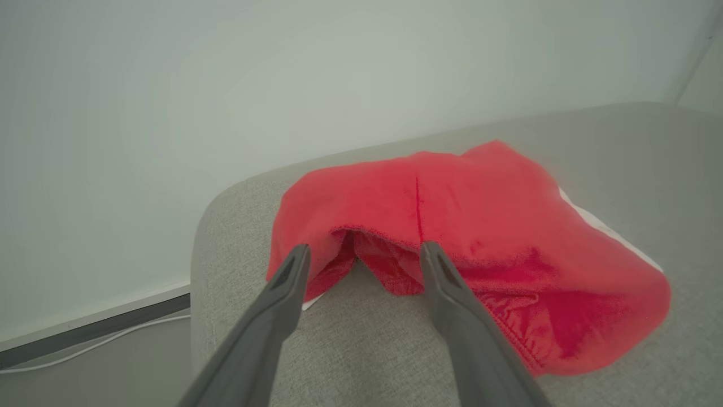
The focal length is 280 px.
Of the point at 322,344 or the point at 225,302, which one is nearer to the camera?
the point at 322,344

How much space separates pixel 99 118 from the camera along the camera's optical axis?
0.378 m

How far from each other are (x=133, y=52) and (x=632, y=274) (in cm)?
54.5

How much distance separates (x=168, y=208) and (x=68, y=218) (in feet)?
0.464

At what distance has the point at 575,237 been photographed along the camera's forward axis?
0.139m

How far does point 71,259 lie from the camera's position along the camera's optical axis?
0.469m

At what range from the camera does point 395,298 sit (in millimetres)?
177

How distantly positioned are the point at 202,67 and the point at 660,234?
1.809 ft

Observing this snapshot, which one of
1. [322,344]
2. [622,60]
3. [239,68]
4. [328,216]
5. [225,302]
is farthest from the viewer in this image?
[622,60]

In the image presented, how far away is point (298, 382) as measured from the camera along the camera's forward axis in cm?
15.2

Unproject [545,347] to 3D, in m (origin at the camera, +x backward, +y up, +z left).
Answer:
(-0.118, -0.053, -0.081)

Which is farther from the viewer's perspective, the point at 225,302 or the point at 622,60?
the point at 622,60

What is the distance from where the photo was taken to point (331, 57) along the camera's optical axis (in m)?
0.463

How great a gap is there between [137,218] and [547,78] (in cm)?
97.9

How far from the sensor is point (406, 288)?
169 millimetres

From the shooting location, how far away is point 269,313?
0.077m

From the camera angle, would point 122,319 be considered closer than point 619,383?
No

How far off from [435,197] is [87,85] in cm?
48.6

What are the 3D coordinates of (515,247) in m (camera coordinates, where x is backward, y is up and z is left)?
(-0.119, -0.009, -0.068)

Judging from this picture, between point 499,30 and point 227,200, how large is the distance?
0.624 m

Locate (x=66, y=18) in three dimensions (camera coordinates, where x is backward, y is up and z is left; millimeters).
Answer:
(-306, 246, 345)

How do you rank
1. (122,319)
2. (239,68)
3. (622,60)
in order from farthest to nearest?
(622,60) → (122,319) → (239,68)

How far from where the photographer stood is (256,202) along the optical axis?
29.8cm
